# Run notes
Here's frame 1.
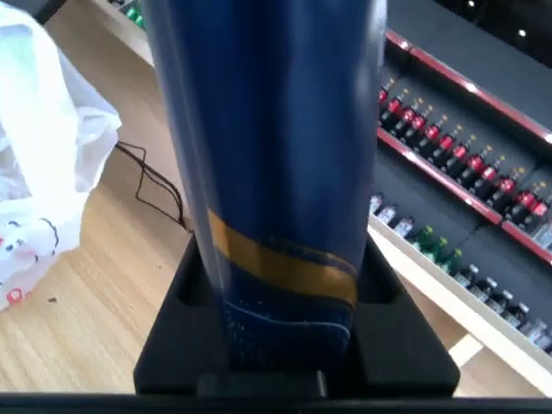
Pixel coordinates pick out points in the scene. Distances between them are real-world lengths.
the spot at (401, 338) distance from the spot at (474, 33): 2.08 m
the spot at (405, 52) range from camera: 1.79 m
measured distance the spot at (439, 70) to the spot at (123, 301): 1.78 m
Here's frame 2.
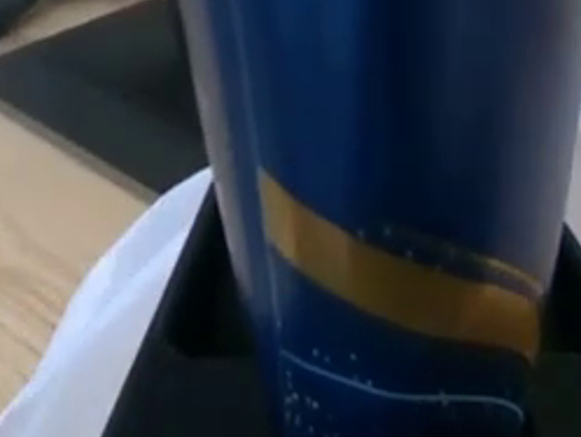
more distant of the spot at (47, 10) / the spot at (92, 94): the spot at (47, 10)
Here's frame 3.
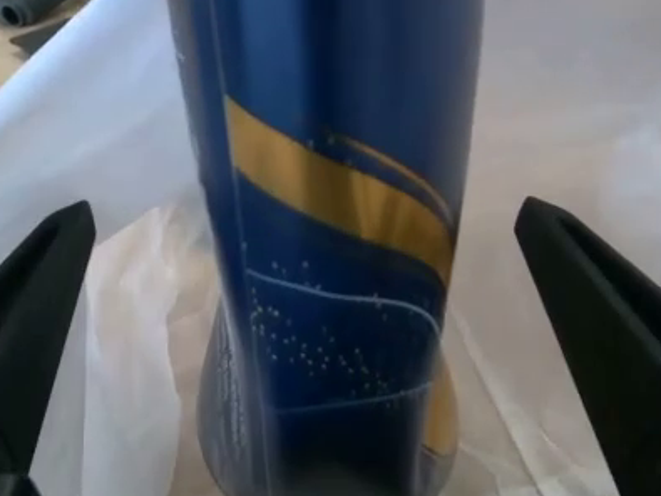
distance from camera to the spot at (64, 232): 0.10 m
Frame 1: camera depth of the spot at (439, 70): 1.72 m
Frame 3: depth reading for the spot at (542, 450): 0.14 m
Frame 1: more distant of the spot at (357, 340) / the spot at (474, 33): the spot at (474, 33)
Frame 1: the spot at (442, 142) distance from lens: 1.72 m
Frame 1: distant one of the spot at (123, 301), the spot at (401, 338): the spot at (123, 301)
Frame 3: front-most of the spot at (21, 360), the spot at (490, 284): the spot at (21, 360)
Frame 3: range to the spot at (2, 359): 0.07 m
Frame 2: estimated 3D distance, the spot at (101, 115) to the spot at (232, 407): 0.39 m
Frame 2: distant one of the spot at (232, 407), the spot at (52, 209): the spot at (52, 209)
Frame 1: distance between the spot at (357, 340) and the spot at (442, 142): 1.82 m
